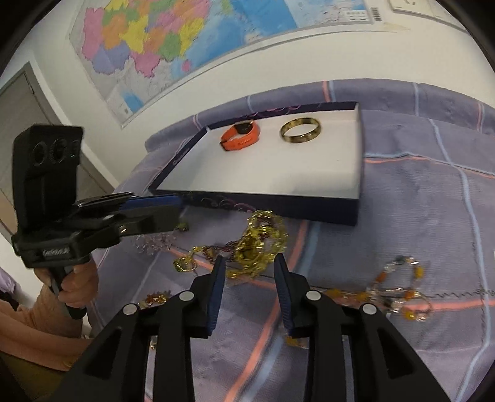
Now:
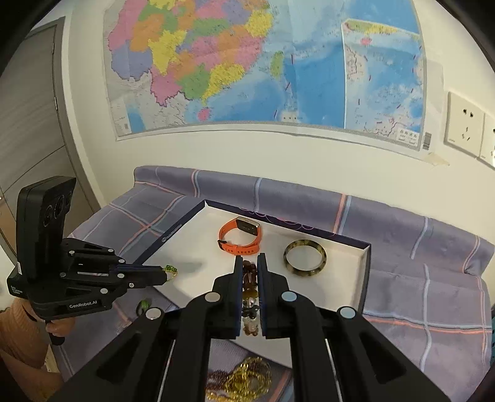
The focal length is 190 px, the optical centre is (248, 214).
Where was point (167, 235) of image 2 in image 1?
[177, 158]
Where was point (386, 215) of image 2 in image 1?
[371, 87]
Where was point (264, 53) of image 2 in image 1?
[213, 2]
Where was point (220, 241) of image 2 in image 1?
[222, 142]
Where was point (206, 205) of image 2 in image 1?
[208, 129]
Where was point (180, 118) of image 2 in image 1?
[168, 79]
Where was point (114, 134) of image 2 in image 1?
[118, 124]
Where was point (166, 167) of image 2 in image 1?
[171, 125]
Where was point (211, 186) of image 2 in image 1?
[211, 120]
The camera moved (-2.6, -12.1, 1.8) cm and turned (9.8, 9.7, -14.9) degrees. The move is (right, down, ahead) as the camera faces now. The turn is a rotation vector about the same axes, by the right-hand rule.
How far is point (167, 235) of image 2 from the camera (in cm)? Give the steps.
Match in image 1: (177, 158)
Lens distortion: too large to triangulate
Depth by eye ≈ 29.5 cm
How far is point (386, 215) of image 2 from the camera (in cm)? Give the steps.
Match in image 1: (371, 87)
Lens distortion: too large to triangulate
Depth by eye ≈ 26.3 cm
